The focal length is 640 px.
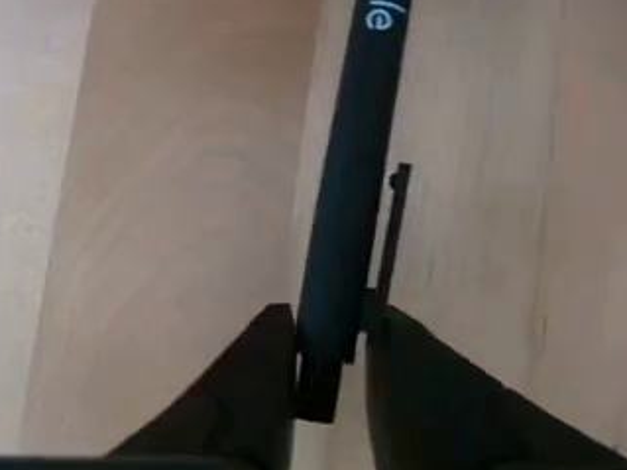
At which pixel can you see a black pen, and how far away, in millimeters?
[348,99], 100 millimeters

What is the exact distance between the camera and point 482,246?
12.2 cm

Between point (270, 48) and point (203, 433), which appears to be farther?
point (270, 48)

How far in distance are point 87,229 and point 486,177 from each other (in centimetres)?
7.9

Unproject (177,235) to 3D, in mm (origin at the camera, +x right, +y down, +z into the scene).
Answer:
(-27, 0, 125)

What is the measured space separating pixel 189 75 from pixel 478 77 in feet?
0.189

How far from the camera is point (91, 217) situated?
126mm

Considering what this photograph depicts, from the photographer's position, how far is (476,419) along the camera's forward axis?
6.7 centimetres

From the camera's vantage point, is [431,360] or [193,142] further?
[193,142]

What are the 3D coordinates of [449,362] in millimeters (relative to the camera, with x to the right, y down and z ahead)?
(17, 16, 82)

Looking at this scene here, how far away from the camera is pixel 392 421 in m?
0.084

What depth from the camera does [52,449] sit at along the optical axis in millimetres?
122

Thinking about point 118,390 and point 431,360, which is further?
point 118,390

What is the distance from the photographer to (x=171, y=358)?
12.3 centimetres

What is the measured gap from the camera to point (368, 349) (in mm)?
95

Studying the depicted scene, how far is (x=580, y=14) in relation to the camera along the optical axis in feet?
0.415

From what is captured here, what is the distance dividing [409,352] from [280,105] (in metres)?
0.062

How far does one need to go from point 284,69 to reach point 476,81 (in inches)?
1.49
